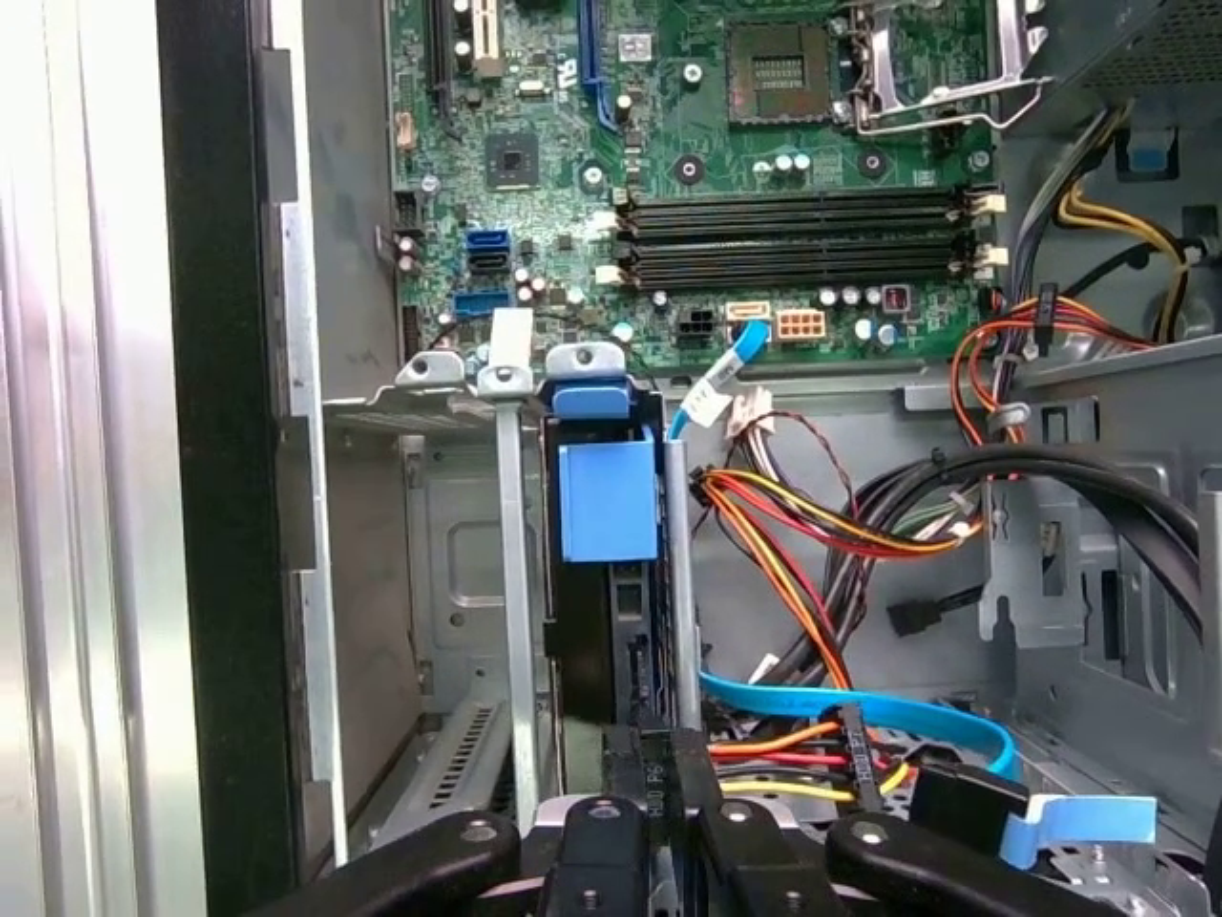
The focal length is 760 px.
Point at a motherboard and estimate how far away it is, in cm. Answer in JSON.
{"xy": [646, 172], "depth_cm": 31.4}
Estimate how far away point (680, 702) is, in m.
0.181
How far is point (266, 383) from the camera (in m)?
0.155
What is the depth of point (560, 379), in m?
0.171
